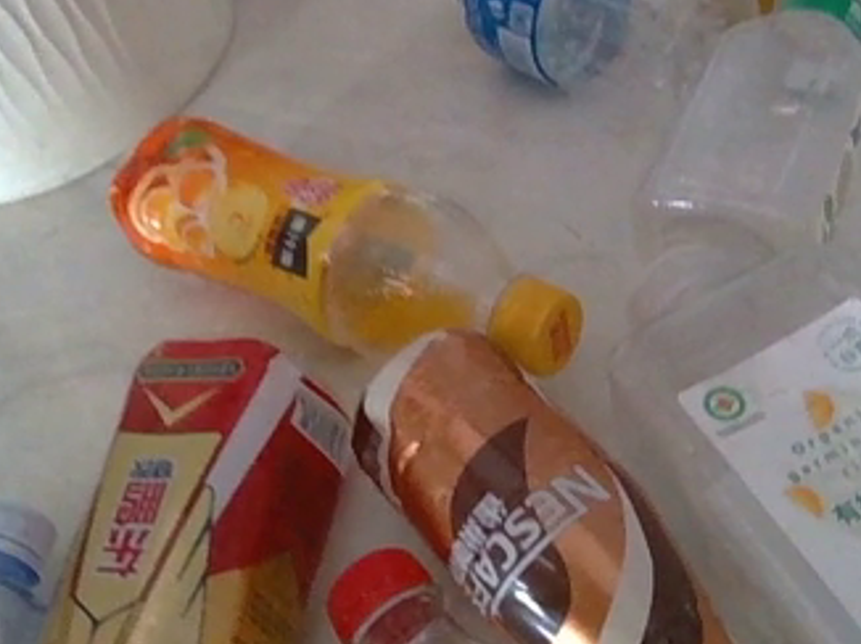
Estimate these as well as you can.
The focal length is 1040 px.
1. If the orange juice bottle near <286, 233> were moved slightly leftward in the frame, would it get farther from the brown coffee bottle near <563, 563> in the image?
yes
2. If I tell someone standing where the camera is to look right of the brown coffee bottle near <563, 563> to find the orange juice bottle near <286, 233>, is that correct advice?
no
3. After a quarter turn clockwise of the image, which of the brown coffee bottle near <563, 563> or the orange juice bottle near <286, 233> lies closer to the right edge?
the orange juice bottle
